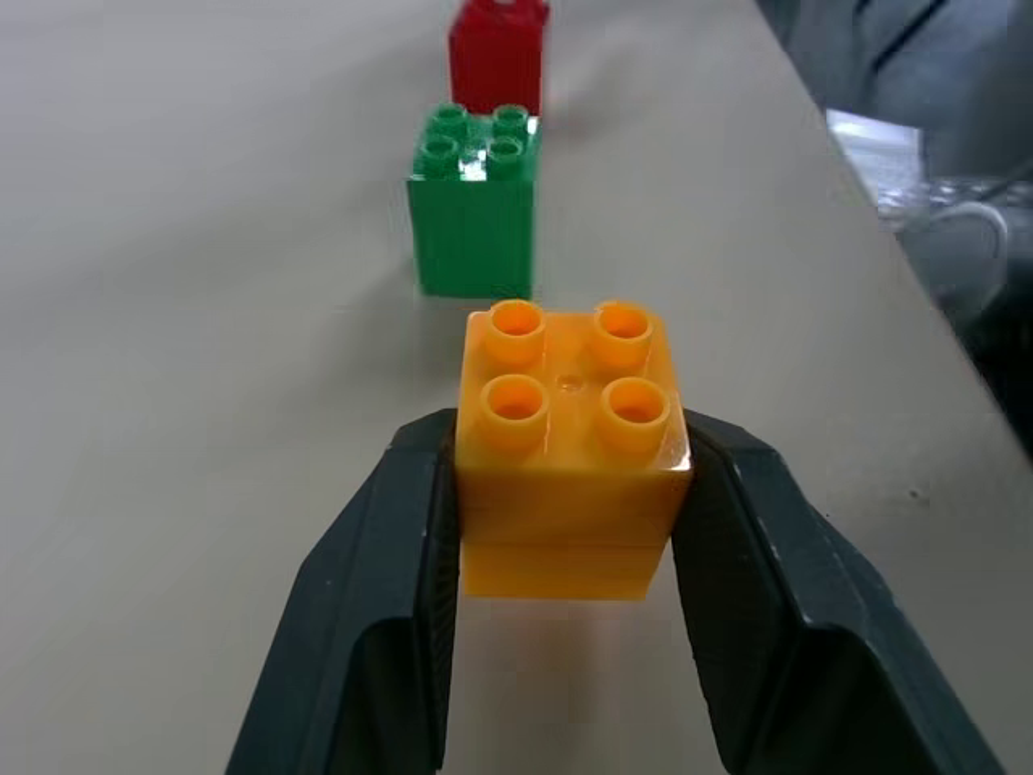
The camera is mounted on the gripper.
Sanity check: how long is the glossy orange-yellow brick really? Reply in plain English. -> That's around 48mm.
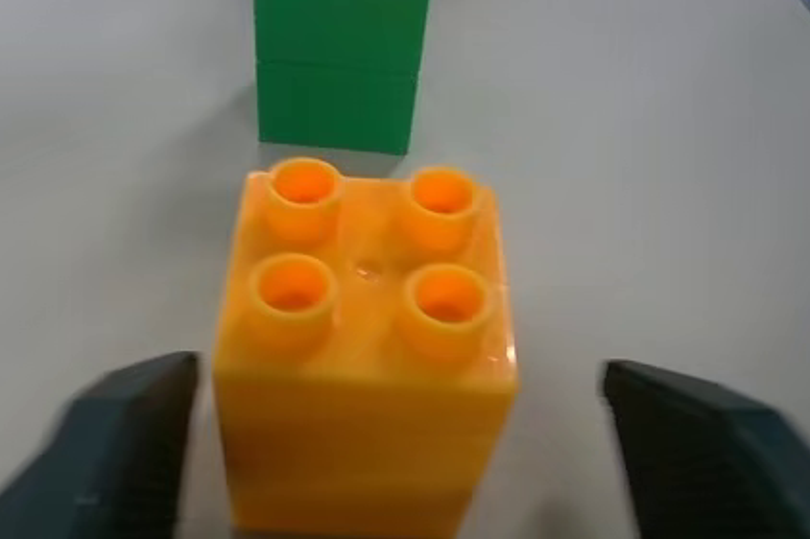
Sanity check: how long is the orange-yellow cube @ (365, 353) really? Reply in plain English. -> That's around 47mm.
